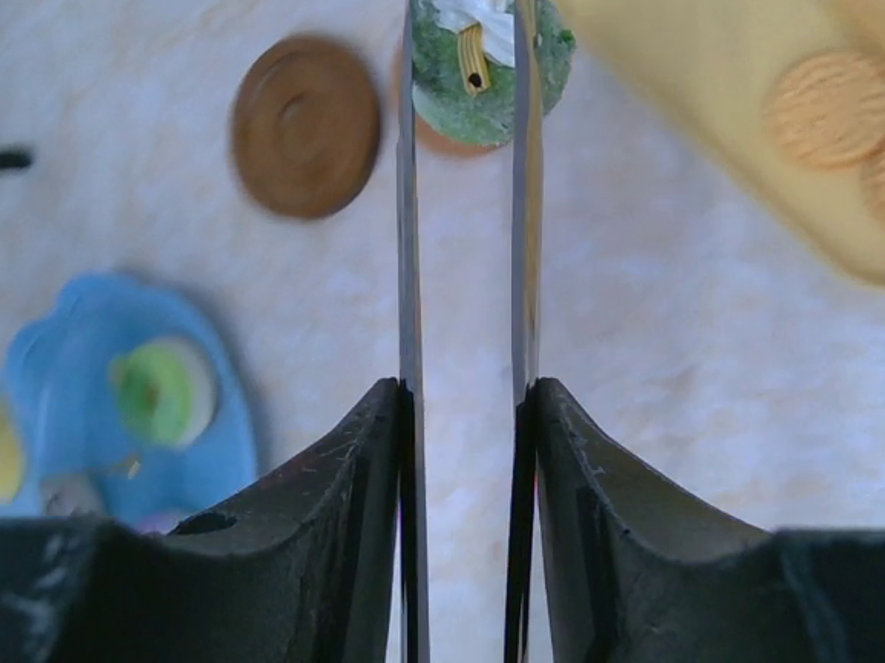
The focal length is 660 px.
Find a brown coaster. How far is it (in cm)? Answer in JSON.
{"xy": [306, 111], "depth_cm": 38.8}
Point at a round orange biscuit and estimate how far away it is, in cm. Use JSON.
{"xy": [835, 112], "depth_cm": 26.8}
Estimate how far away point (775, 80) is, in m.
0.286
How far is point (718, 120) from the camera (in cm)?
29.5
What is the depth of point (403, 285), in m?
0.364
